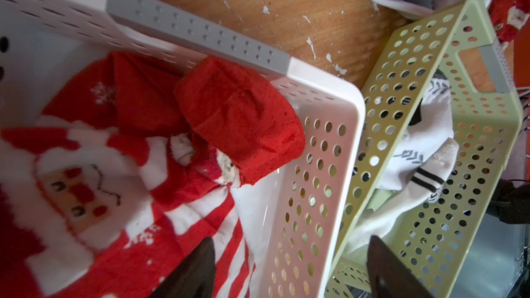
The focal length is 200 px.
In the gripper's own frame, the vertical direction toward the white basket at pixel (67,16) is up.
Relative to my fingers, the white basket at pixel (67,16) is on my left.
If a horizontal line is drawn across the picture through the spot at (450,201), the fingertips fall below it.
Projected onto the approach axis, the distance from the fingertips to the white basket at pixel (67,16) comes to 4 cm.
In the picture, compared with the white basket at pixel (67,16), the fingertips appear lower.
